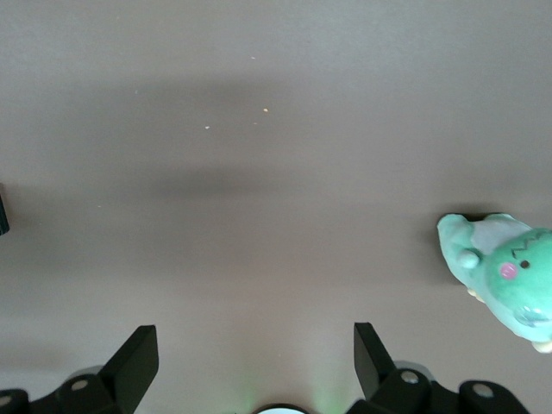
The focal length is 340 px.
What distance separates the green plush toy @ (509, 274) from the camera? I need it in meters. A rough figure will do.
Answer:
0.34 meters
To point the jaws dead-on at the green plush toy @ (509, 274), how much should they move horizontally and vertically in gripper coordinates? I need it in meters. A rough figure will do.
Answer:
0.25 meters to the right, 0.03 meters down
